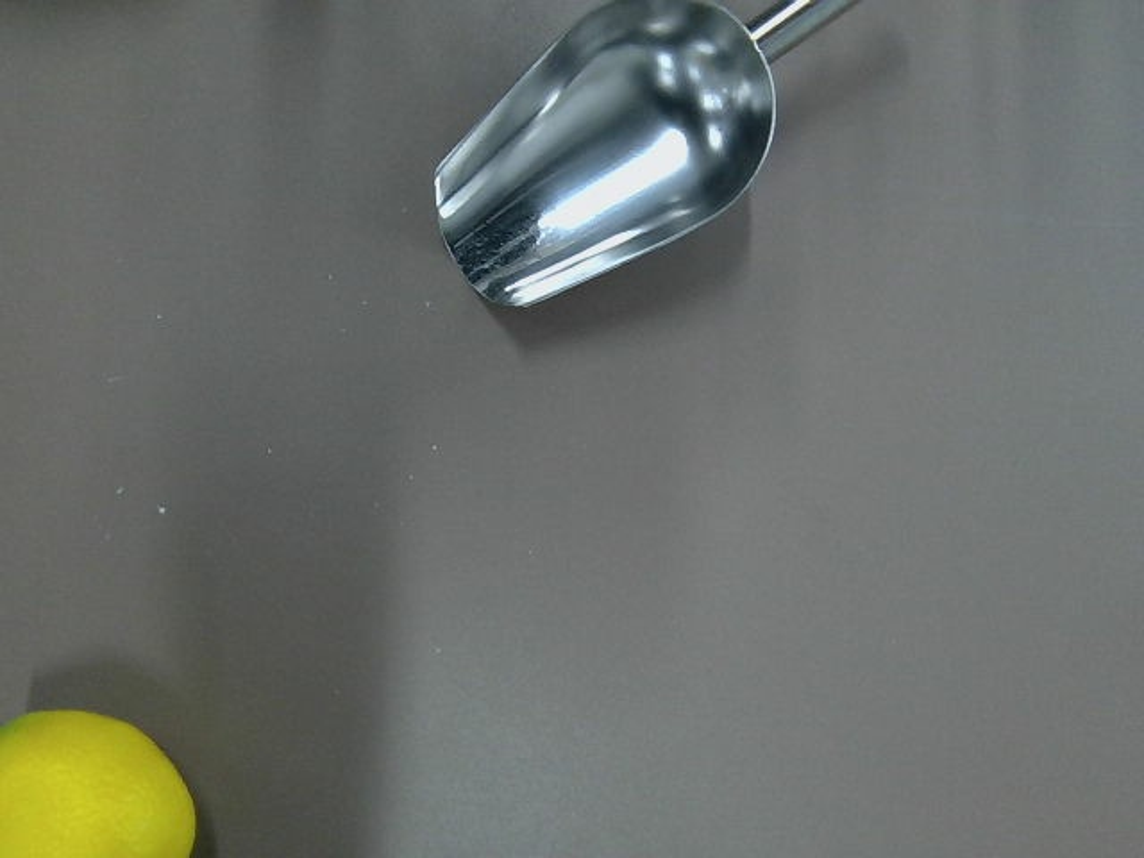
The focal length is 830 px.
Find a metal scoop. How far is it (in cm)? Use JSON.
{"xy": [633, 133], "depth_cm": 34.5}
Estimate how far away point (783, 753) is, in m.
0.36
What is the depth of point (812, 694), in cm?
36.3
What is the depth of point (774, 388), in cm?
36.7
